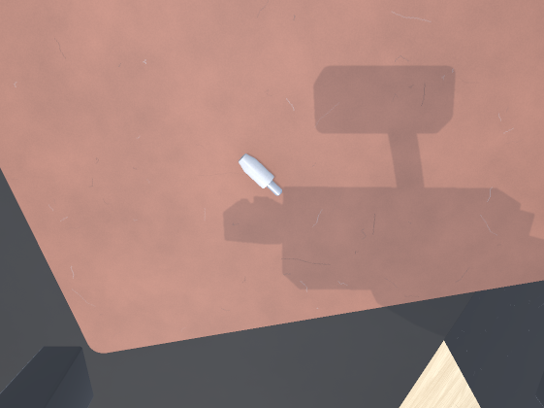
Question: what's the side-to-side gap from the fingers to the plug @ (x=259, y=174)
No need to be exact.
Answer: 2 cm left

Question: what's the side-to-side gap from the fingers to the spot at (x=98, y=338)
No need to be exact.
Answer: 15 cm left

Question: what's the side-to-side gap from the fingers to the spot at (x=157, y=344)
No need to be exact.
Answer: 10 cm left

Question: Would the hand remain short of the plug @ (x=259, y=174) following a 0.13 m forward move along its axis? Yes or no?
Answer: yes

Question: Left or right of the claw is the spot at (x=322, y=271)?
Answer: right

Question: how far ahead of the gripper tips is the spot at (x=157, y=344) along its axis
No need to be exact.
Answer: approximately 19 cm

